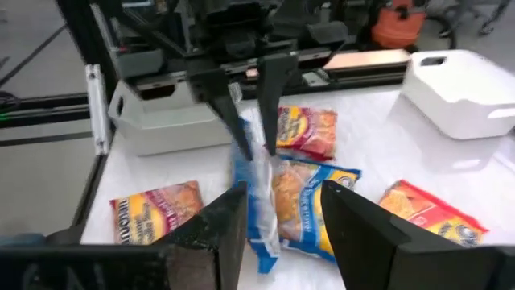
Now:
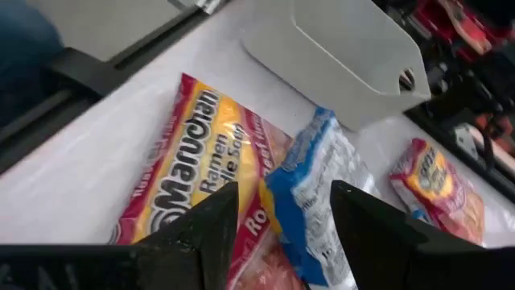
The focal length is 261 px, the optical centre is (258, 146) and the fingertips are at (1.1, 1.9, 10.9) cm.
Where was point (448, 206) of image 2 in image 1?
[305, 137]
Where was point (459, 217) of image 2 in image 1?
[313, 139]
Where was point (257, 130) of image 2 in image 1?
[157, 197]
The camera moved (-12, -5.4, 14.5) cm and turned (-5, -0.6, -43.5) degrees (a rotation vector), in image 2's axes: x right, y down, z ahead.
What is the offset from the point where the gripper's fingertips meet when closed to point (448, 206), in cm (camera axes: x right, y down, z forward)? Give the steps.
Match in image 1: (305, 137)
Lens distortion: small
With the camera's turn undone = (305, 137) rotated by (5, 0.6, 43.5) degrees = (309, 152)
Parallax in x = 309 - 448 = -139 px
Pixels from centre = 309 - 258 = 51 px
Depth = (focal length * move right - pixels from centre * move ahead) / parallax = (261 * (-12) - 51 * 14.5) / (-139) = (-3132 - 739.5) / (-139) = -3871.5 / (-139) = 27.9 cm
Right of the camera ≈ 20.6 cm
Down from the camera ≈ 6.5 cm
From the fingertips = (right, down, depth) - fingertips = (20.6, 6.5, 27.9) - (1.1, 1.9, 10.9) = (19.5, 4.6, 17.0) cm
Between the fingers? no
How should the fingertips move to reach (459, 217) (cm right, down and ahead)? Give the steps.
Match in image 1: (313, 139)
Lens distortion: small
With the camera's turn undone = (313, 139) rotated by (5, 0.6, 43.5) degrees = (313, 159)
Parallax in x = 313 - 459 = -146 px
Pixels from centre = 313 - 258 = 55 px
Depth = (focal length * move right - pixels from centre * move ahead) / parallax = (261 * (-12) - 55 * 14.5) / (-146) = (-3132 - 797.5) / (-146) = -3929.5 / (-146) = 26.9 cm
Right of the camera ≈ 20.9 cm
Down from the camera ≈ 7.4 cm
From the fingertips = (right, down, depth) - fingertips = (20.9, 7.4, 26.9) - (1.1, 1.9, 10.9) = (19.8, 5.5, 16.0) cm
Between the fingers? no
